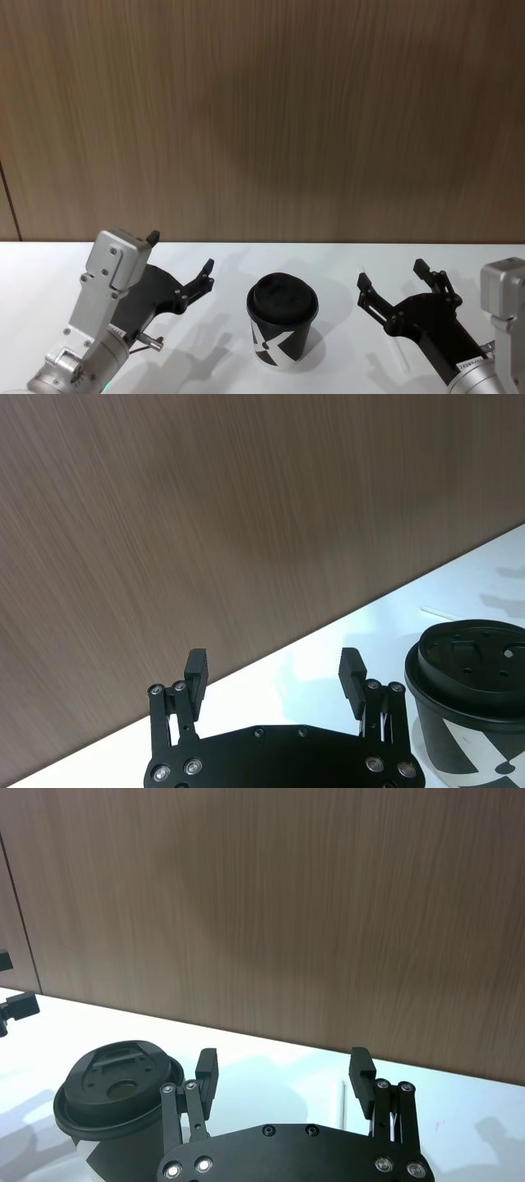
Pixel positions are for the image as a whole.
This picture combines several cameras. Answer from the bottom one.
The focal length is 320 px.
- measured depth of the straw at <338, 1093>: 37.2 cm
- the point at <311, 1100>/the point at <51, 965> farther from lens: the point at <51, 965>
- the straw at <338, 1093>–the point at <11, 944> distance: 64.0 cm
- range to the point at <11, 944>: 60.0 cm
